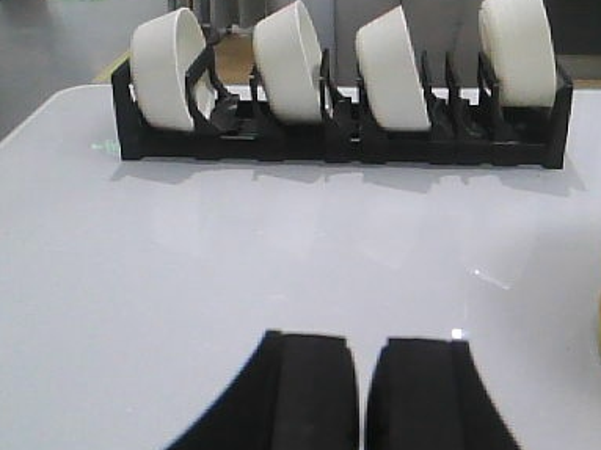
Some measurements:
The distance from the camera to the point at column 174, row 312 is 19.6 inches.
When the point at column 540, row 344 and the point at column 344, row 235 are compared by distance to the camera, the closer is the point at column 540, row 344.
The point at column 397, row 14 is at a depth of 26.7 inches.
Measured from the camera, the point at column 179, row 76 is 26.9 inches away.
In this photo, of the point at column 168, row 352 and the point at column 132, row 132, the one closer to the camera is the point at column 168, row 352.
